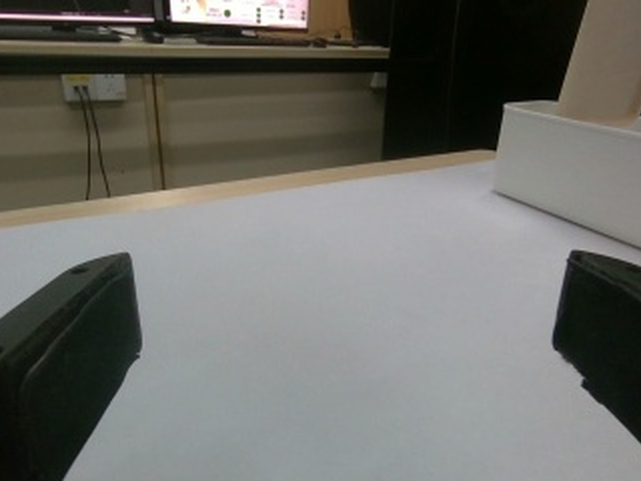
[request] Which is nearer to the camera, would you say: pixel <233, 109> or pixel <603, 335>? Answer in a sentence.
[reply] Looking at pixel <233, 109> and pixel <603, 335>, what sits nearer the lens is pixel <603, 335>.
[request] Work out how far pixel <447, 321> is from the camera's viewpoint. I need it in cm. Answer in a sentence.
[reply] The estimated depth of pixel <447, 321> from the camera is 27.9 centimetres.
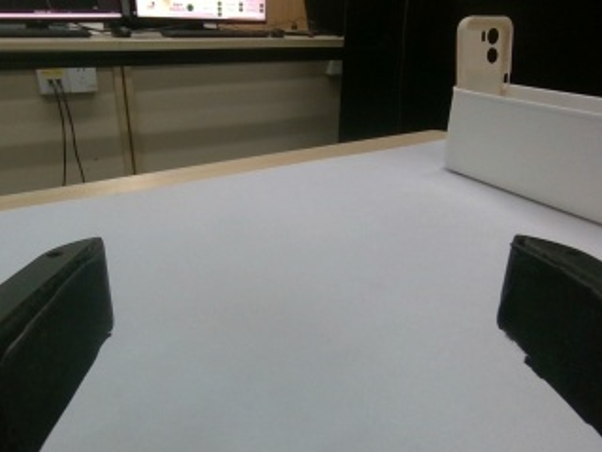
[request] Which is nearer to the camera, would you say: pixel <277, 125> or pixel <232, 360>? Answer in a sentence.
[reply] Looking at pixel <277, 125> and pixel <232, 360>, what sits nearer the lens is pixel <232, 360>.
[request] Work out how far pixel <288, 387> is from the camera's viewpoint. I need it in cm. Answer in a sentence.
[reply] The estimated depth of pixel <288, 387> from the camera is 20.4 centimetres.
